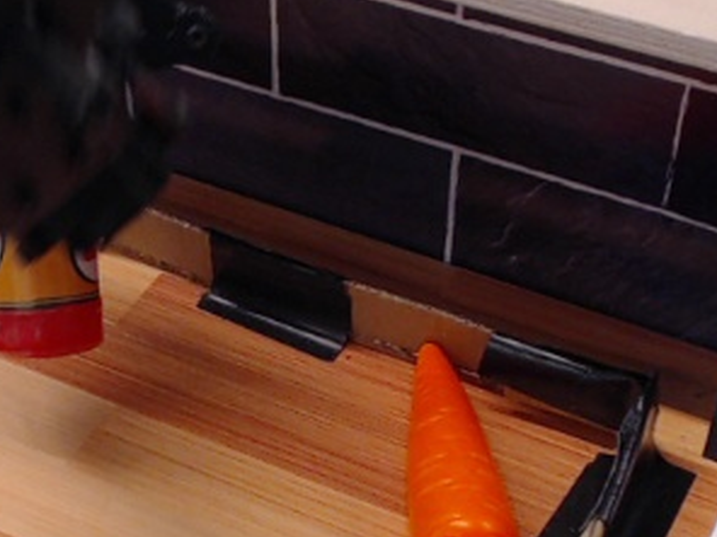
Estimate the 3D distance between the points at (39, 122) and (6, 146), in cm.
0.7
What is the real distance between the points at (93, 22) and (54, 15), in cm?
0.8
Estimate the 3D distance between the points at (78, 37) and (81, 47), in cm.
0.3
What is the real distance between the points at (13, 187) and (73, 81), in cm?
2.5
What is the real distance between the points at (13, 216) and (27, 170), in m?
0.012
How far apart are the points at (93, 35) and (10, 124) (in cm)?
2.1
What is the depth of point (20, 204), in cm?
27.1
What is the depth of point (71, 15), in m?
0.235
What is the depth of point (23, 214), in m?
0.274
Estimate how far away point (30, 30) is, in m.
0.235
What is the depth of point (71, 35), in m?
0.239
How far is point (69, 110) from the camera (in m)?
0.262
